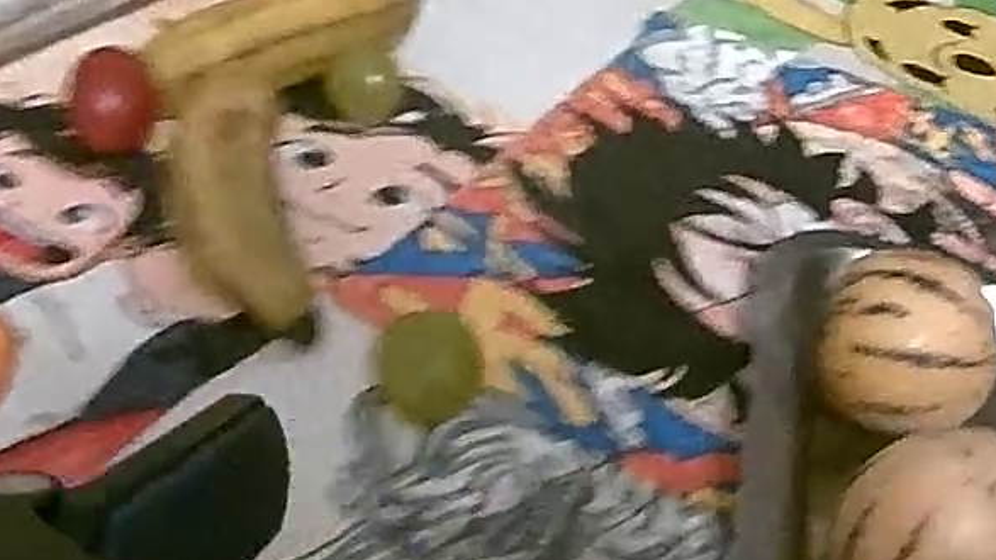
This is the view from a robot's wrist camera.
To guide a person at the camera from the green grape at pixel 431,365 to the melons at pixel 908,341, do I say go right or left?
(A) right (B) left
A
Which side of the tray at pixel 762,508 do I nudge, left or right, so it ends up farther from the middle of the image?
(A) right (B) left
B
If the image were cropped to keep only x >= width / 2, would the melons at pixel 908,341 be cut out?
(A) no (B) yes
A
